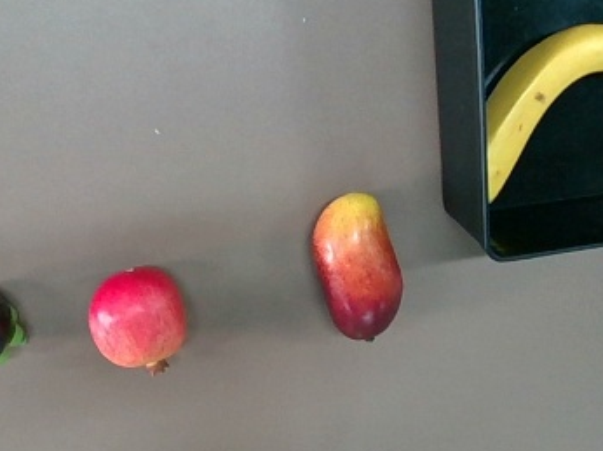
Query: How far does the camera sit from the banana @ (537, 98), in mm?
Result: 517
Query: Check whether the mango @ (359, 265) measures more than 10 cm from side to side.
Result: No
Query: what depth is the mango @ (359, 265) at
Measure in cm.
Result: 52.3
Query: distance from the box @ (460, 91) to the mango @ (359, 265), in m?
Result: 0.149
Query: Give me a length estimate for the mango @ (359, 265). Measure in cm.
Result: 11.2
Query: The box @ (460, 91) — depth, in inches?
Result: 19.1
